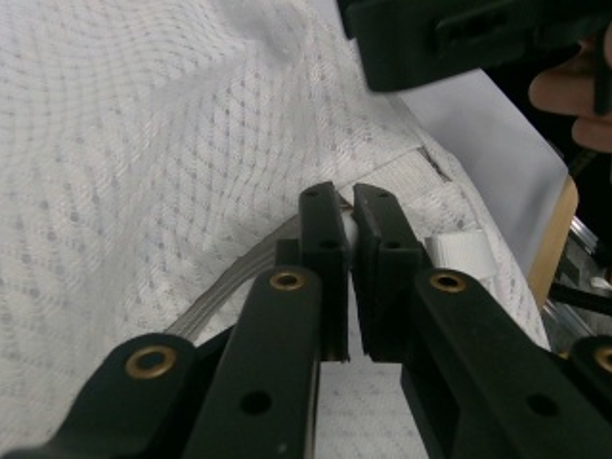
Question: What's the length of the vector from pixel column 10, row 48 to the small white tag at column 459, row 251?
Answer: Roughly 16.8 centimetres

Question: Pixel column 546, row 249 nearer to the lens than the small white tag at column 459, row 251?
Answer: No

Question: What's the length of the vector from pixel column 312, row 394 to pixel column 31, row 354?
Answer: Roughly 10.1 centimetres

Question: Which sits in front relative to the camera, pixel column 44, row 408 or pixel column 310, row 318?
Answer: Pixel column 310, row 318

